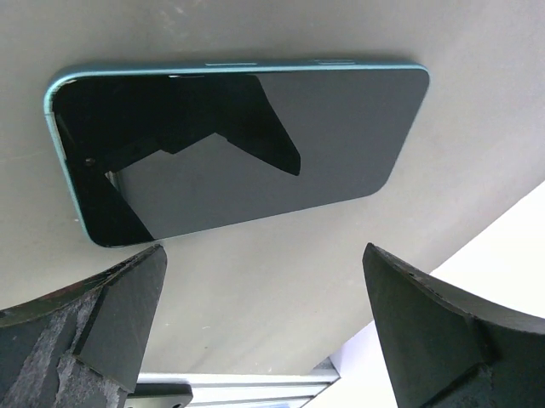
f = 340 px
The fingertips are 23 millimetres off the table.
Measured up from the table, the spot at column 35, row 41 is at 0 millimetres.
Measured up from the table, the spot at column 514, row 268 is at 27 millimetres.
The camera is 112 millimetres above the table.
